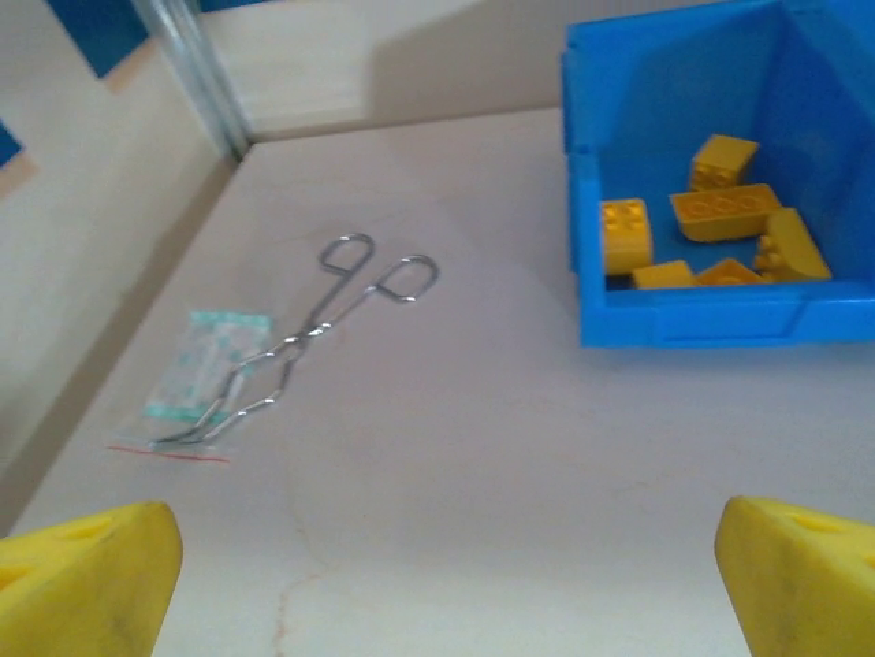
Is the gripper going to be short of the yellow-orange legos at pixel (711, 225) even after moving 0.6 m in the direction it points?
No

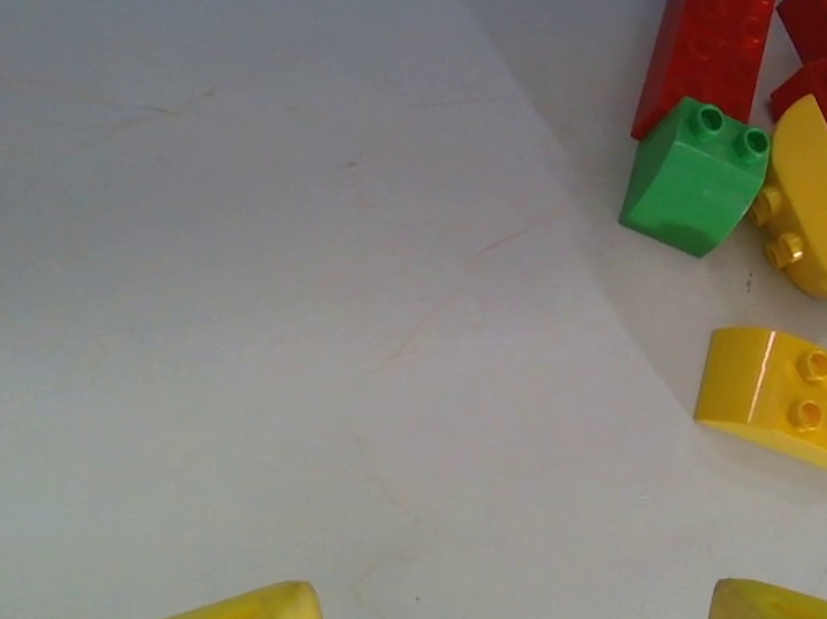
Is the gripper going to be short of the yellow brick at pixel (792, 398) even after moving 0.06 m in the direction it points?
Yes

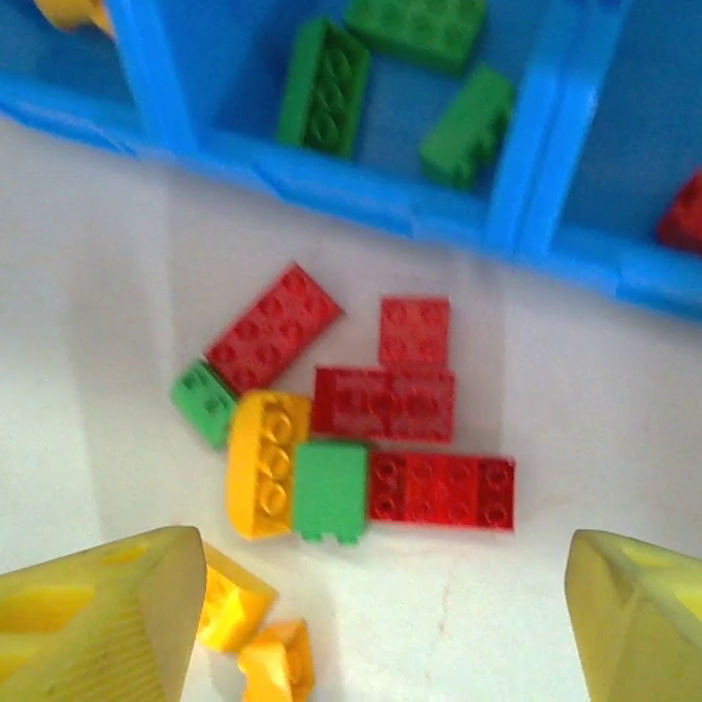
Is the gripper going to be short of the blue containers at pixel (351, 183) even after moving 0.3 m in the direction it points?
No

